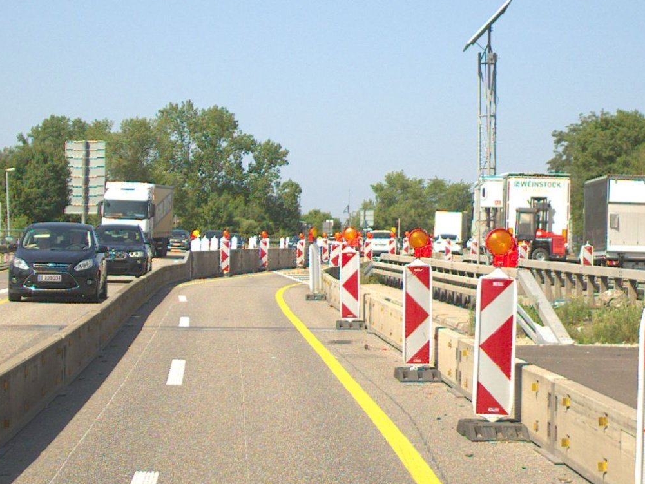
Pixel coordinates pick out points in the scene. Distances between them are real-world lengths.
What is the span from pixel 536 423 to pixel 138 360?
902 cm

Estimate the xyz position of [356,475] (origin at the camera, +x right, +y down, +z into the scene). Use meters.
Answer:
(0.21, 1.43, 13.67)

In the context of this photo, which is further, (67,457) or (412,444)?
(412,444)

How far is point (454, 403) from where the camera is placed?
64.0 feet

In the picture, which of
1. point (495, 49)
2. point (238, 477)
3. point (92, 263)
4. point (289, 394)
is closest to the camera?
point (238, 477)

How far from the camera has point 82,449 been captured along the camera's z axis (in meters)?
15.1

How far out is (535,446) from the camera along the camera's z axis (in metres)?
16.0

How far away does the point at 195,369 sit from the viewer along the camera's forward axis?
23423 millimetres

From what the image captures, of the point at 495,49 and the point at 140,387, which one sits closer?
the point at 140,387

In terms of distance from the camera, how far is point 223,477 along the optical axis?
44.0ft

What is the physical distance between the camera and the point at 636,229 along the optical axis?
218ft

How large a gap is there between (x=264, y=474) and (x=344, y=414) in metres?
4.42

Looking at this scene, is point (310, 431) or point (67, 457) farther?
point (310, 431)

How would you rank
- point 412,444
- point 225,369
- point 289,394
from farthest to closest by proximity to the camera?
point 225,369
point 289,394
point 412,444

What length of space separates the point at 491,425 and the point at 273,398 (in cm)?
404

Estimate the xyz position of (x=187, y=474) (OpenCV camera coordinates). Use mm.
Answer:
(-840, 1430, 13703)

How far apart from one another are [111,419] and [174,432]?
130 cm

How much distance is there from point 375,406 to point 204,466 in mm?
4973

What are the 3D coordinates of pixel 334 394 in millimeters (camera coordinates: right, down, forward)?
(104, 1382, 20182)

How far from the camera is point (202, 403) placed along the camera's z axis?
62.5ft

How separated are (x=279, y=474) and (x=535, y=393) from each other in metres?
3.36

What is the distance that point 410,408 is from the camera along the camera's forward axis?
61.3 ft

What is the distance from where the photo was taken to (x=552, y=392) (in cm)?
1599
